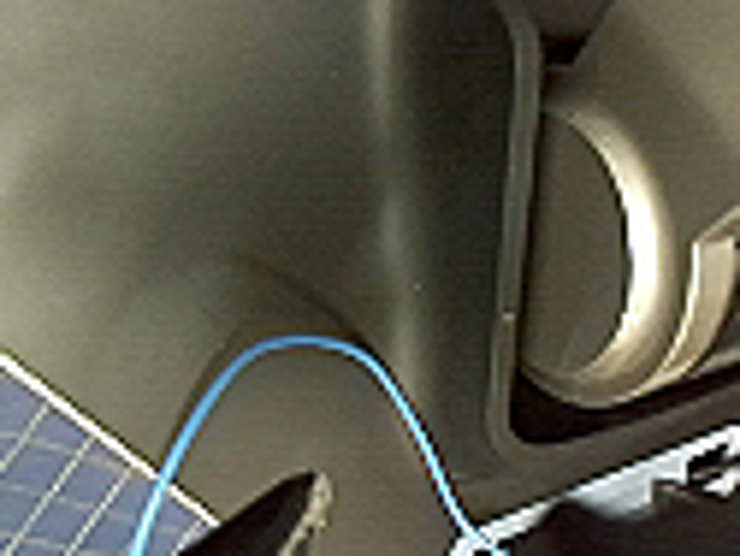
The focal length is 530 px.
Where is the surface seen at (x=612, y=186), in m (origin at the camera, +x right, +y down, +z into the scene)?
(0.073, -0.028, 0.160)

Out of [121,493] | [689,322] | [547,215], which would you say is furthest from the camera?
[121,493]

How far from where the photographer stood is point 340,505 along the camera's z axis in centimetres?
23.4

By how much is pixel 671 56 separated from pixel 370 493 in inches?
7.98

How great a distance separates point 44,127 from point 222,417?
114 mm

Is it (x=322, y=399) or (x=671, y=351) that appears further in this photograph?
(x=322, y=399)

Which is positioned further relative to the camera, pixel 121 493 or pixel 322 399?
pixel 121 493

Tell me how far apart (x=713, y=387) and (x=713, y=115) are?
0.658 feet

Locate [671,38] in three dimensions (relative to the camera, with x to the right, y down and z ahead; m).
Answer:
(0.082, -0.065, 0.144)

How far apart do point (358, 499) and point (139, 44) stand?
0.198 m

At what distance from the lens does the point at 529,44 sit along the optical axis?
170 mm

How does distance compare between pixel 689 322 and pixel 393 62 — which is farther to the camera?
pixel 393 62

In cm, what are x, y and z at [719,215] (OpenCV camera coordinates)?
(9.4, -1.7, 14.1)

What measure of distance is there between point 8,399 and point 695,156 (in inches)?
21.77

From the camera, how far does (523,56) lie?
17.0 cm

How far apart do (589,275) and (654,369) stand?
36 mm

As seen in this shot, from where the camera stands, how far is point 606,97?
164mm

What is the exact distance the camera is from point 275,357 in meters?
0.205

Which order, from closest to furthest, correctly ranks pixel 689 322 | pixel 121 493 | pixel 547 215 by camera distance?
pixel 689 322
pixel 547 215
pixel 121 493

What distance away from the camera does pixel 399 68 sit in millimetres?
195

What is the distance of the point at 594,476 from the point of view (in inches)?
11.57

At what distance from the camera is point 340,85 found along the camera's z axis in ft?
0.636

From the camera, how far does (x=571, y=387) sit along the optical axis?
194mm
